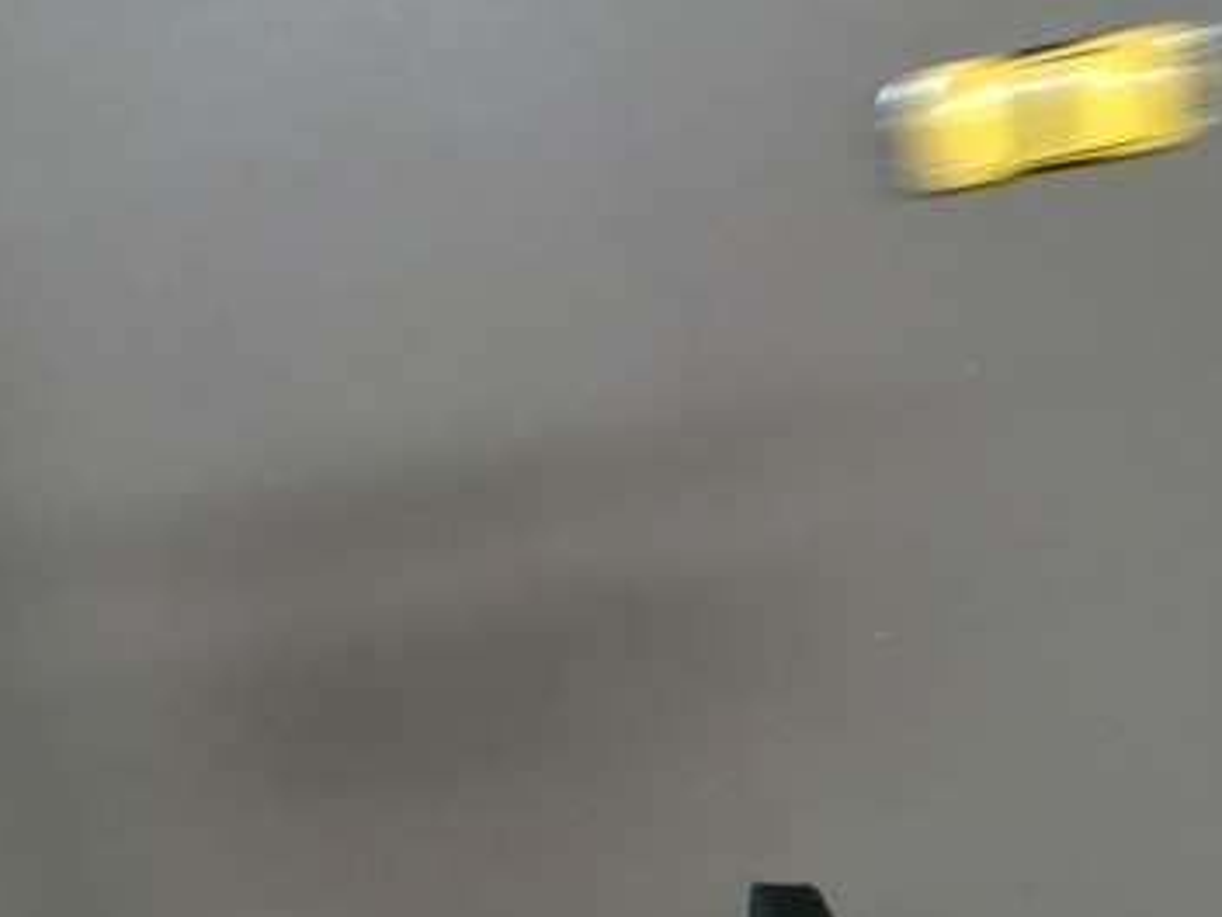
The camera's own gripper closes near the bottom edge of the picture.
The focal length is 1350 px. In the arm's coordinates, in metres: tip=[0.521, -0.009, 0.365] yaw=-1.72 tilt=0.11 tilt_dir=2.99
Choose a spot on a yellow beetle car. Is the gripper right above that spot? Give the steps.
Yellow beetle car: pixel (966, 123)
Where the gripper would land: (415, 374)
Gap right in the image ≈ 0.213 m
Gap up in the image ≈ 0.093 m
Image right, in the arm's axes = (cos(yaw), sin(yaw)) = (cos(-1.72), sin(-1.72)) = (-0.149, -0.989)
Image up, in the arm's axes = (-sin(yaw), cos(yaw)) = (0.989, -0.149)
Move = gap right * image right + gap up * image up = 0.213 * (-0.149, -0.989) + 0.093 * (0.989, -0.149) = (0.060, -0.225) m
New position = tip + move = (0.521, -0.009) + (0.060, -0.225) = (0.581, -0.234) m
Length of the move = sqrt(0.060^2 + (-0.225)^2) = 0.233 m
Lined up (within 0.02 m)? 0.233 >= 0.02, so no
